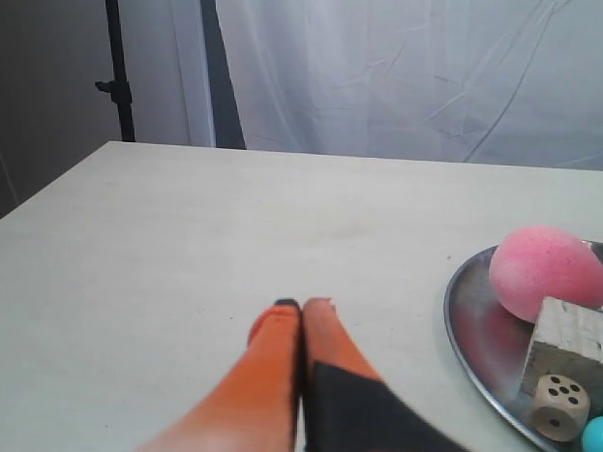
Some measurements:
As the crow flies, the pink ball @ (546, 272) to the dark stand pole @ (115, 69) is 0.673 m.
Comparing how far the surface at (278, 333) and the dark stand pole @ (115, 69) are from the camera, the nearer is the surface at (278, 333).
Looking at the surface at (199, 87) and the surface at (238, 387), the one further back is the surface at (199, 87).
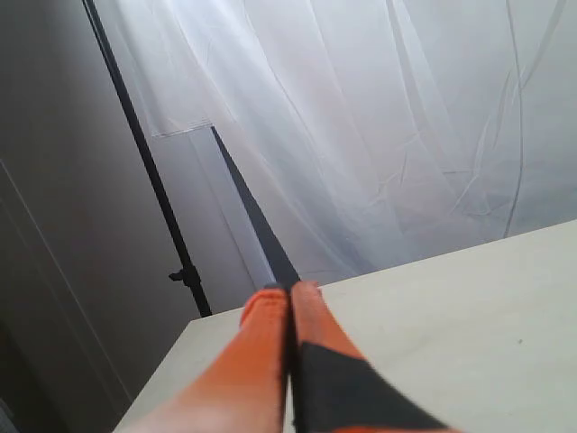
As the crow flies, the surface at (75, 64) to the curtain @ (406, 135) is 0.713 m.
Comparing how far the curtain @ (406, 135) and the surface at (58, 117) are from the camera, the nearer is the curtain @ (406, 135).
Looking at the surface at (262, 262) and the surface at (196, 116), the one further back is the surface at (262, 262).
